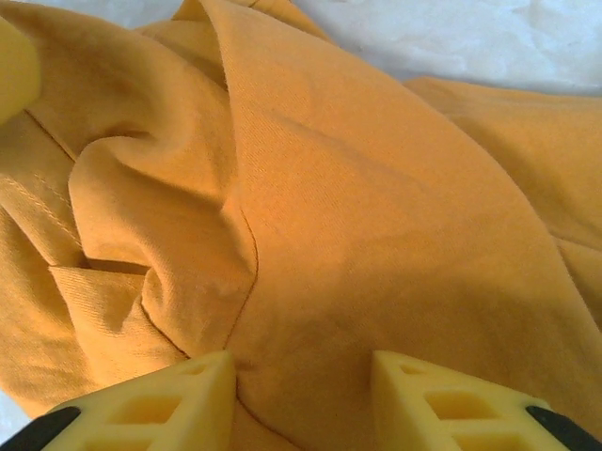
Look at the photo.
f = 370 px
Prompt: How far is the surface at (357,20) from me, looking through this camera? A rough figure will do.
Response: about 21 cm

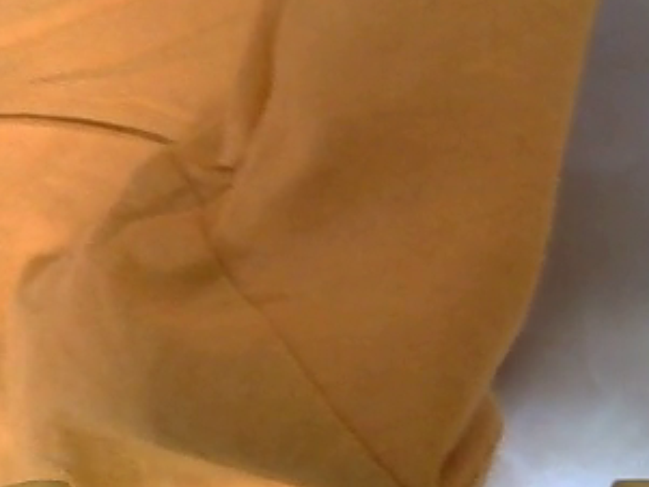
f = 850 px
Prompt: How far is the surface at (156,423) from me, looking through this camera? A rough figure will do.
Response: about 13 cm

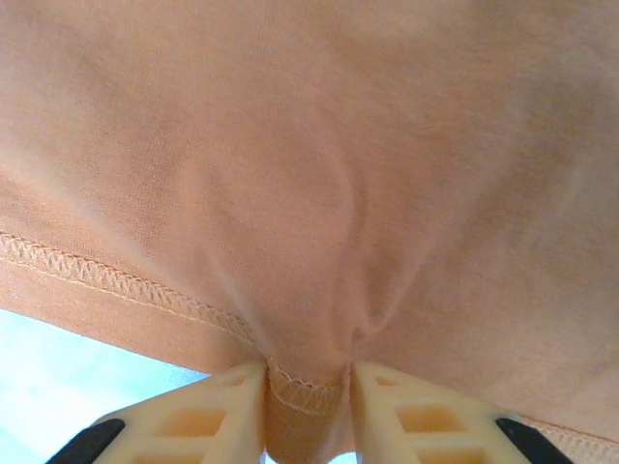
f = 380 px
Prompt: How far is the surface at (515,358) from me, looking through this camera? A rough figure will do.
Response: about 10 cm

